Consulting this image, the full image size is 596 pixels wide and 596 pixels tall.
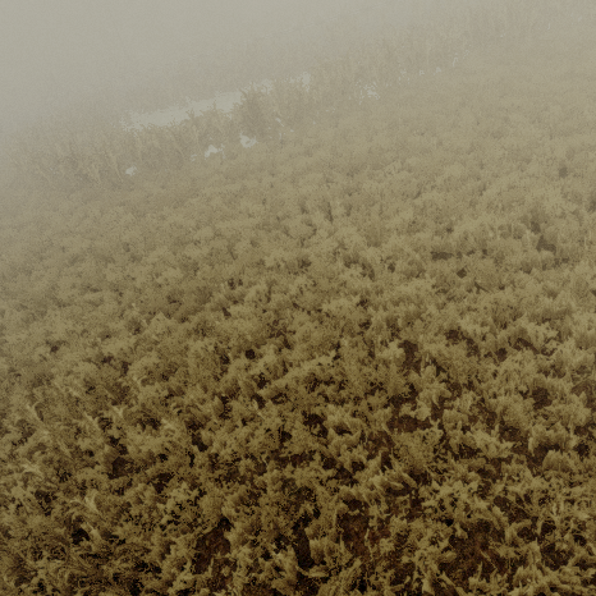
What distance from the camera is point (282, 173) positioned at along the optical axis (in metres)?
12.7

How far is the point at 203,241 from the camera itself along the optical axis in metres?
10.9

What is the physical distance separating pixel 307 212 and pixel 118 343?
593 centimetres

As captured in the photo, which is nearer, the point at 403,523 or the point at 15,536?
the point at 403,523

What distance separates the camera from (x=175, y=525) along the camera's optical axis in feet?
17.5

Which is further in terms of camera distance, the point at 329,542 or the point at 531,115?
the point at 531,115

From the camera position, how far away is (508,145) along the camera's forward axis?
991 centimetres

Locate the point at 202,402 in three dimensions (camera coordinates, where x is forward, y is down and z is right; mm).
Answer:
(6737, 1731, -1552)

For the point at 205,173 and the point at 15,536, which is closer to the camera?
the point at 15,536

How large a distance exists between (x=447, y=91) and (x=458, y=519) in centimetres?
1444

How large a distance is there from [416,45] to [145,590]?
1975cm

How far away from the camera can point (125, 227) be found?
13.3 metres

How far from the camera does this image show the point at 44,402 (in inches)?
290

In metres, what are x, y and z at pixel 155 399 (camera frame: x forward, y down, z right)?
(6.68, 1.67, -2.30)

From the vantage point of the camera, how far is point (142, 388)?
6.51 m

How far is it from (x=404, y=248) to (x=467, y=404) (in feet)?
11.7

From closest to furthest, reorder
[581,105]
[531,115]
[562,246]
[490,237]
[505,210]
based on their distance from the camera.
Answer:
[562,246], [490,237], [505,210], [581,105], [531,115]

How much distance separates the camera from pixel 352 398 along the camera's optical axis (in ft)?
18.9

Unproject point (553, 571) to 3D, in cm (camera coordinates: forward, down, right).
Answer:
(378, 269, 251)

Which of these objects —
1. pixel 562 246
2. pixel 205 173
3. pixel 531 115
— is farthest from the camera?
pixel 205 173

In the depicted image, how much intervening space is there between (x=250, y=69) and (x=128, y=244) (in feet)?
70.8

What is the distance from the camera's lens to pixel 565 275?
611 centimetres
